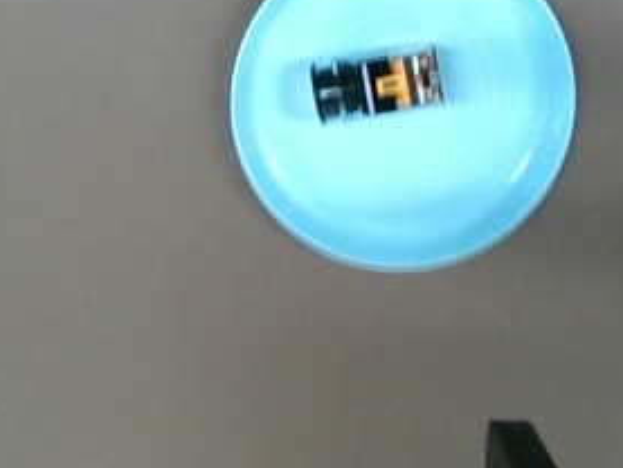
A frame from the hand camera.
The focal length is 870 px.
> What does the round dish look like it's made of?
Glazed ceramic, perhaps
> Could you work out the distance between the spot near (x=372, y=82) and the plate near (x=457, y=199) in meters? Tell me briefly.
approx 0.093 m
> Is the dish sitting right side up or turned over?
It looks right side up, with a small object resting on it.
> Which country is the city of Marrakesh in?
Marrakesh is in Morocco.
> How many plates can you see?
There is one plate in view.
